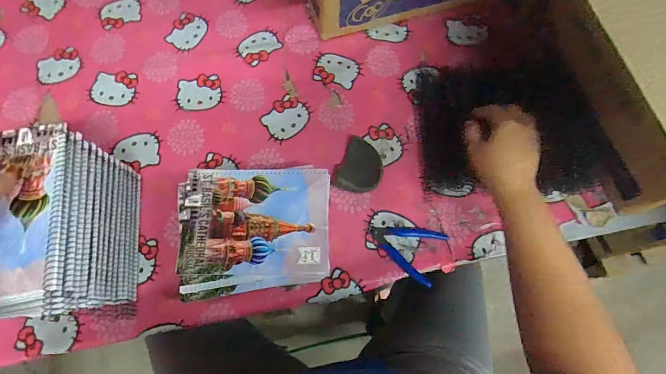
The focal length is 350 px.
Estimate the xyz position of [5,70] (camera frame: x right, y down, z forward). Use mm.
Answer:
(-605, -215, 646)

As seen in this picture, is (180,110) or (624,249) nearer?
(180,110)

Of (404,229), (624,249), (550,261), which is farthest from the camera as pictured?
(624,249)

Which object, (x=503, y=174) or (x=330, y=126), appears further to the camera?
(x=330, y=126)

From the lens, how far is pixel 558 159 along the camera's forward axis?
0.53 metres

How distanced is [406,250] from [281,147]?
26.5 centimetres

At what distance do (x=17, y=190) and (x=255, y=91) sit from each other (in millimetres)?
360

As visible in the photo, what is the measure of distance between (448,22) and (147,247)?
0.66 meters

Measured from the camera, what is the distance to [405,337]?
66.0 centimetres

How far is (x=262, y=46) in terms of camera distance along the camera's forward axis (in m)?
0.65

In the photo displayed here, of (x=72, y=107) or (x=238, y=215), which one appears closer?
(x=238, y=215)

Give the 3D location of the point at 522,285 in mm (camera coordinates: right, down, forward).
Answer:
(208, 109, 385)

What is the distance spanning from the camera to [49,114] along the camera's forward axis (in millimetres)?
617

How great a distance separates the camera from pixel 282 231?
47.4 centimetres

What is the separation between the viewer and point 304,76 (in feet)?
2.07

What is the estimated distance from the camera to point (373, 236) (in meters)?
0.54

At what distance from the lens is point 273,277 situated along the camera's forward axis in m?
0.46

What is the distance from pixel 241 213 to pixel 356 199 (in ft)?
0.58

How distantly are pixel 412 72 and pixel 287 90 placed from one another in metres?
0.23

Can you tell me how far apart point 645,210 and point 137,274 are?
2.416 ft

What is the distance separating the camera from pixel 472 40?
649 mm

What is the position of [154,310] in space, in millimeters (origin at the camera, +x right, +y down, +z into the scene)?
(-255, 177, 499)

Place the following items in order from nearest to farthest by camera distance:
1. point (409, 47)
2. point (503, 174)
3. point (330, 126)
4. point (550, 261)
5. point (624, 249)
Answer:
point (550, 261)
point (503, 174)
point (330, 126)
point (409, 47)
point (624, 249)
